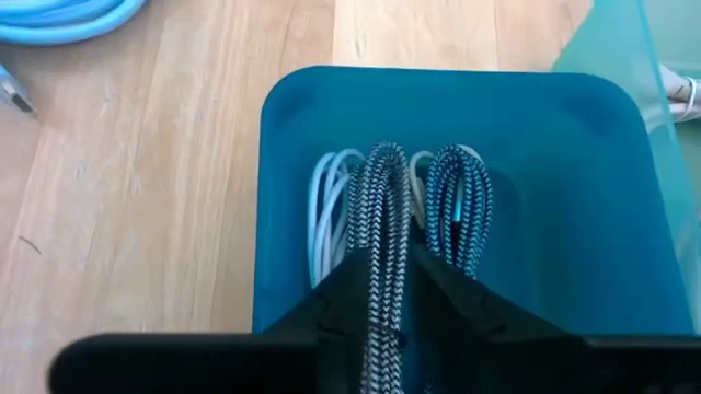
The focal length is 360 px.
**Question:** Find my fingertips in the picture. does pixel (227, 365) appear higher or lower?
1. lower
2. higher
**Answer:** 1

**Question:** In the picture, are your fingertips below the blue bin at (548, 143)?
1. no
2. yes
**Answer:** 2

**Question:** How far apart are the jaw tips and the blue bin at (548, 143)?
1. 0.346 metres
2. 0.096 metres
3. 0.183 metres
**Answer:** 2

